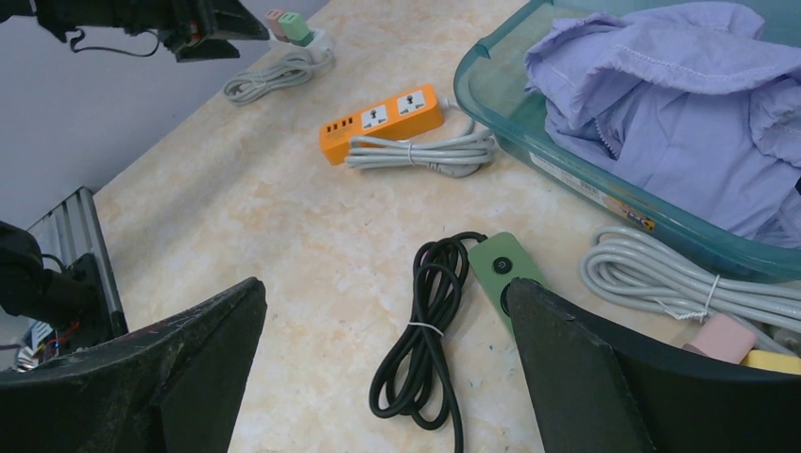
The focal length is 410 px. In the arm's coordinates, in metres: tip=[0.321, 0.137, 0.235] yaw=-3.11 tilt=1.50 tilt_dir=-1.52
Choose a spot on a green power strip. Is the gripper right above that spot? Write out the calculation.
Green power strip: pixel (499, 259)
Where the gripper would land: (487, 412)
Offset right in the image ~ 0.031 m
Offset up in the image ~ 0.114 m
Image right, in the arm's axes = (cos(yaw), sin(yaw)) = (cos(-3.11), sin(-3.11)) = (-1.000, -0.032)
Image up, in the arm's axes = (-sin(yaw), cos(yaw)) = (0.032, -1.000)
Move = offset right * image right + offset up * image up = 0.031 * (-1.000, -0.032) + 0.114 * (0.032, -1.000) = (-0.027, -0.115) m
New position = tip + move = (0.321, 0.137) + (-0.027, -0.115) = (0.294, 0.022) m
Length of the move = sqrt((-0.027)**2 + (-0.115)**2) = 0.118 m
Lined up (within 0.02 m)? 0.118 >= 0.02, so no
